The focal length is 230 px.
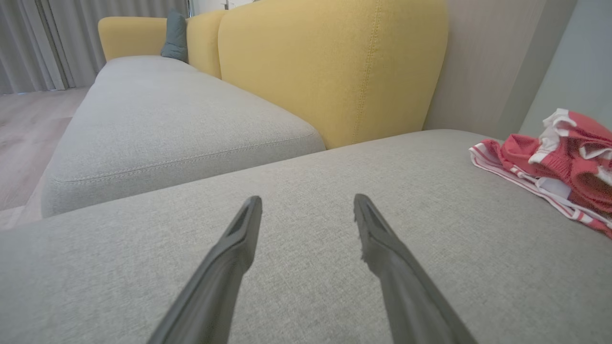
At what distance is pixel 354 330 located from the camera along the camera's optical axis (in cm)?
13.3

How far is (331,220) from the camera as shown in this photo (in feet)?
0.703

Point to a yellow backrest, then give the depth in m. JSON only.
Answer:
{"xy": [334, 71], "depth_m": 0.564}

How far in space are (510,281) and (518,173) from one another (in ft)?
0.642

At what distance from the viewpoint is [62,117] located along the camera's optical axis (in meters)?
1.634

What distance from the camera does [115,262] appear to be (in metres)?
0.168

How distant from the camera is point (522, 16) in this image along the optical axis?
479 mm

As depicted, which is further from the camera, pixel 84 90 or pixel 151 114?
pixel 84 90

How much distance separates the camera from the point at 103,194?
1.170 feet

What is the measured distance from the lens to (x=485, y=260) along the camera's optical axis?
0.593ft

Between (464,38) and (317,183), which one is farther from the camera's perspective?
(464,38)

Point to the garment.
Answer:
[568,158]

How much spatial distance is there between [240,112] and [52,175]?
0.368 meters

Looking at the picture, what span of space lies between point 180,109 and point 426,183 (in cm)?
54.5

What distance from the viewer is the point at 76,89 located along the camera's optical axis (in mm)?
2454

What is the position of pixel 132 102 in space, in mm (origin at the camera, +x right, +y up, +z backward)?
(-458, 212, -603)

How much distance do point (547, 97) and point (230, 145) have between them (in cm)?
80.1

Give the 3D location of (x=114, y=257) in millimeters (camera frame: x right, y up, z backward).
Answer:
(-145, -57, -172)

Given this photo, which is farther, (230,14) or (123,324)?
(230,14)
